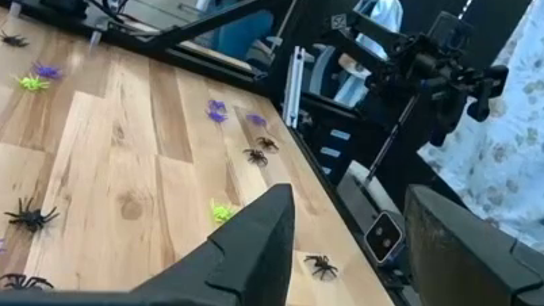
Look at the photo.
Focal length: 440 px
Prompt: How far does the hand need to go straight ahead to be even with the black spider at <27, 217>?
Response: 17.7 cm

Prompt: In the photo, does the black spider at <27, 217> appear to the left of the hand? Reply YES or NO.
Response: YES

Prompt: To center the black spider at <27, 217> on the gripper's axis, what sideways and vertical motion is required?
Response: left 21.8 cm and down 11.0 cm

